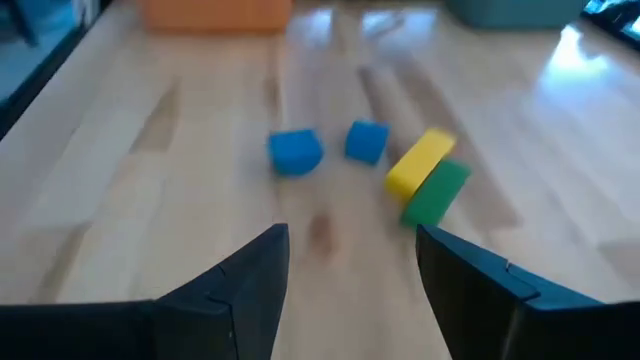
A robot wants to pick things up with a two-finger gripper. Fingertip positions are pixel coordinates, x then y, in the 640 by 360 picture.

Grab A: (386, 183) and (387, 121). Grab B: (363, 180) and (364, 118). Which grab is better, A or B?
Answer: B

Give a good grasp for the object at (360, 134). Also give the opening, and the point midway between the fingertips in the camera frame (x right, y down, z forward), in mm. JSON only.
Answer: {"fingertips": [[335, 138], [396, 153]], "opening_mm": 54, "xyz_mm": [34, -30, 280]}

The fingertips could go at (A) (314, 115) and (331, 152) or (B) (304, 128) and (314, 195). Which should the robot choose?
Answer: B

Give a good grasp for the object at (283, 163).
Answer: [[246, 161], [340, 153]]

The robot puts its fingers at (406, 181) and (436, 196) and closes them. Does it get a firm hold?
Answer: No

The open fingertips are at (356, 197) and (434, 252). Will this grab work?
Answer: No

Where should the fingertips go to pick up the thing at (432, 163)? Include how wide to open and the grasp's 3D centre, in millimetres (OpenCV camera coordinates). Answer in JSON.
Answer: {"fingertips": [[387, 160], [469, 205]], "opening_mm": 72, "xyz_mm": [80, 1, 259]}

